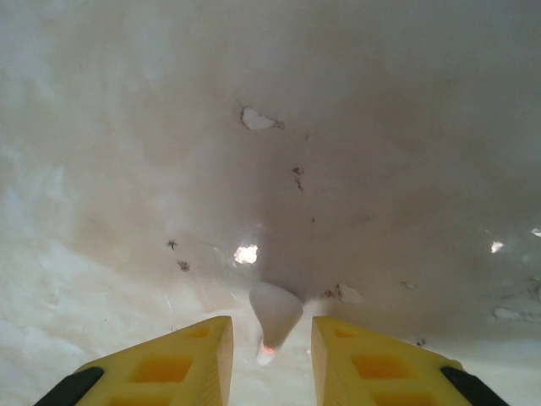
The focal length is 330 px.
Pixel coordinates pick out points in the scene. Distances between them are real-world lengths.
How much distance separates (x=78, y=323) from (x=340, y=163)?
0.441ft

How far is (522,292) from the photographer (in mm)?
78

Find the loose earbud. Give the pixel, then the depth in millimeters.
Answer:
(275, 309), 98 millimeters

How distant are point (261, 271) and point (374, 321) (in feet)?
0.116

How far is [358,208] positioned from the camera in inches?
3.30

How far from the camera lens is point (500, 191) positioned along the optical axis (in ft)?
0.236

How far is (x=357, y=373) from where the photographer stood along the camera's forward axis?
62 millimetres

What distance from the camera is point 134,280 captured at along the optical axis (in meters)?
0.122

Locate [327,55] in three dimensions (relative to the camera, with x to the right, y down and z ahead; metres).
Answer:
(0.013, -0.034, 0.074)

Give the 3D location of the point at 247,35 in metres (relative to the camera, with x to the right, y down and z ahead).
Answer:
(-0.006, -0.040, 0.078)

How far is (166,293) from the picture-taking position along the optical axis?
11.8 centimetres

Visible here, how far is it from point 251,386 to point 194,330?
5.6 cm

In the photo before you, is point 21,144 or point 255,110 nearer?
point 255,110

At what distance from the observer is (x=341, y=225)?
0.286 ft

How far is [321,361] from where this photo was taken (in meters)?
0.078

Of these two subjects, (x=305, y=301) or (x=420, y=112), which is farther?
(x=305, y=301)

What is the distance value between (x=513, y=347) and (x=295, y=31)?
0.094m

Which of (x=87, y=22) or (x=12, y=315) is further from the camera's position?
(x=12, y=315)
